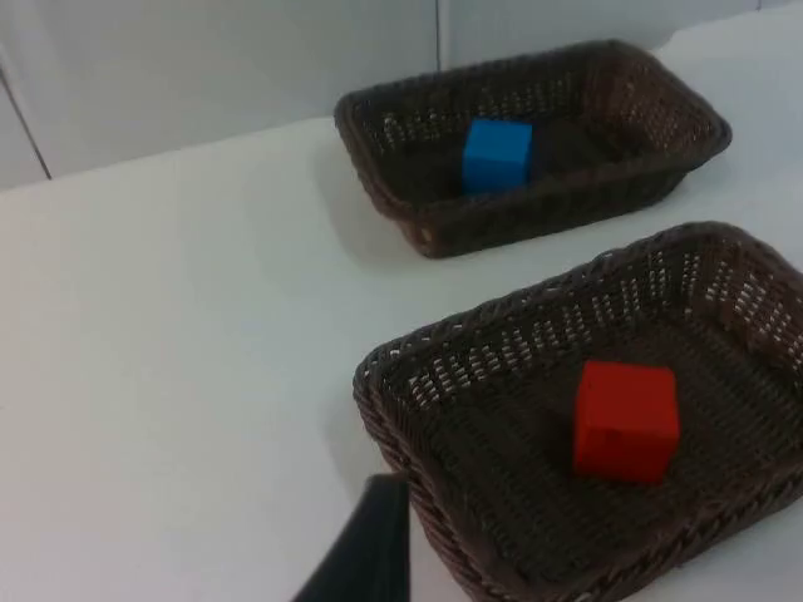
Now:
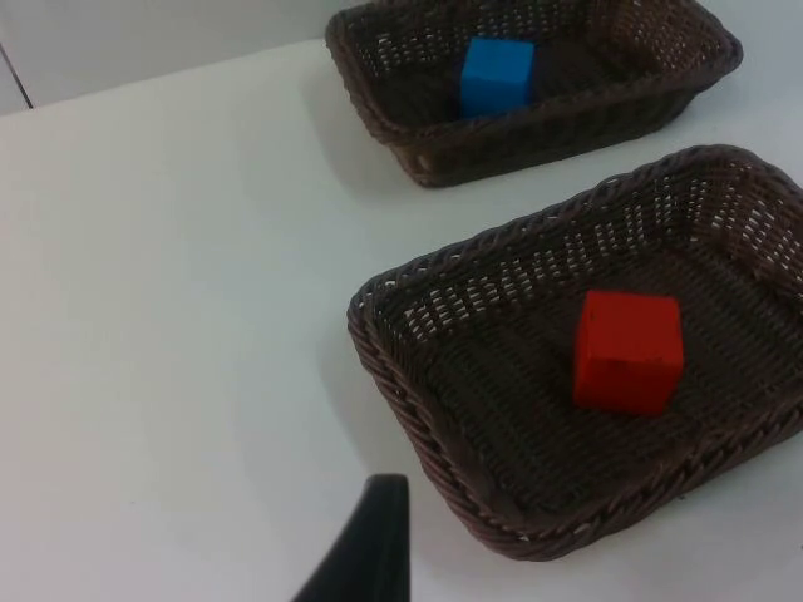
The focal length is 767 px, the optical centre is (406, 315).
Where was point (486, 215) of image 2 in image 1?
[487, 285]
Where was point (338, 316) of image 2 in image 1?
[345, 383]
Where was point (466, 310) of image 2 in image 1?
[468, 378]
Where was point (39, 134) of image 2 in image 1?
[58, 206]
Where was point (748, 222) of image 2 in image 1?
[740, 295]
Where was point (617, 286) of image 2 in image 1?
[615, 356]
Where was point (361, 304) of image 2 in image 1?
[367, 372]
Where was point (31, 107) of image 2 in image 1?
[50, 177]
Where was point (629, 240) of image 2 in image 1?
[625, 311]
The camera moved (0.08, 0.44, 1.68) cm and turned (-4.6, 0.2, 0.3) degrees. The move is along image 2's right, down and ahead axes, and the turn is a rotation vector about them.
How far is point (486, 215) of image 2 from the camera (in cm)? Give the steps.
Same point in image 1: (487, 285)
Lens distortion: small
Corrected for the turn = (487, 285) rotated by (4.6, -0.2, -0.3) degrees = (484, 223)
Shift in y = 223 - 215 = 8 px, too small to triangulate
Depth ≈ 57.9 cm
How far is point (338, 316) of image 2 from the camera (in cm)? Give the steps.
Same point in image 1: (345, 383)
Lens distortion: small
Corrected for the turn = (345, 383) rotated by (4.6, -0.2, -0.3) degrees = (343, 322)
Shift in y = 322 - 316 = 6 px, too small to triangulate
Depth ≈ 52.3 cm
